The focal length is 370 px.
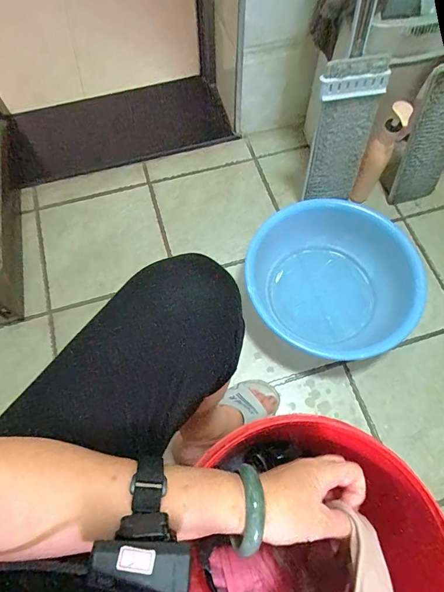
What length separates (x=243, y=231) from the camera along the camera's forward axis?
941 mm

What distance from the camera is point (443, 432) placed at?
0.749m

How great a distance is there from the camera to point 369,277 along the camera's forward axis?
901 mm

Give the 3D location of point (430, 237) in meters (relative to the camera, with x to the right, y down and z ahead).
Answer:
(0.533, -0.148, 0.949)

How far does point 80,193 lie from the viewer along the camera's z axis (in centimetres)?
96.6

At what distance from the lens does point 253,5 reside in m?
0.769

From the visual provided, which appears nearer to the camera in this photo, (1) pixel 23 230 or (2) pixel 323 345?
(2) pixel 323 345

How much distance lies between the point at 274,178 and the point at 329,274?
1.024ft

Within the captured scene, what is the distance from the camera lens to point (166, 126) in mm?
1068

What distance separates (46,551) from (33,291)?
2.192ft

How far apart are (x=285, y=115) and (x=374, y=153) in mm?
319

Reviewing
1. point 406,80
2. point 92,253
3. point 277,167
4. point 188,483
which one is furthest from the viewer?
point 277,167

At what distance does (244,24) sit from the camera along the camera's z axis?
797 mm

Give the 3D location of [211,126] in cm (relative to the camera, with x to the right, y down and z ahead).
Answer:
(-2.9, -47.9, 105.1)

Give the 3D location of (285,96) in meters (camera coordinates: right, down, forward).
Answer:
(0.174, -0.542, 1.009)

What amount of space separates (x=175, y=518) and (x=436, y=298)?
0.813 m

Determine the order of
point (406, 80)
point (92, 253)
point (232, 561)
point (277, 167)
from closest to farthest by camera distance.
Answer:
point (232, 561)
point (406, 80)
point (92, 253)
point (277, 167)

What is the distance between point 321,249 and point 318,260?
3.0cm

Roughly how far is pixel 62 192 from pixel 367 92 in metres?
0.749

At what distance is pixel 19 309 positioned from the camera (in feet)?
2.687

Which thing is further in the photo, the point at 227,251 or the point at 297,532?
the point at 227,251

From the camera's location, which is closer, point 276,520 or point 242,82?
point 276,520

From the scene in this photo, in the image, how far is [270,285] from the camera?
0.864 metres
